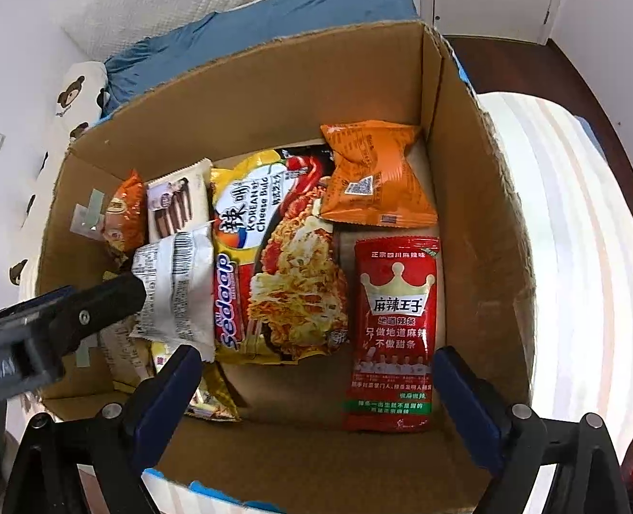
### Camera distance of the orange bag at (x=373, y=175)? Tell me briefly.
I'd say 16.5 cm.

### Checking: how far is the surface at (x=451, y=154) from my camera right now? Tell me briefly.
Estimated at 15.1 cm.

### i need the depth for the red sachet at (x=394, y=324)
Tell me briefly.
It's roughly 18.2 cm from the lens.

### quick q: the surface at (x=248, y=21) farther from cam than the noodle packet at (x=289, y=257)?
Yes

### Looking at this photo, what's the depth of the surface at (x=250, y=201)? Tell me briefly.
Roughly 21.0 cm.

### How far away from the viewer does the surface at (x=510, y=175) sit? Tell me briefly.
About 9.7 cm from the camera.

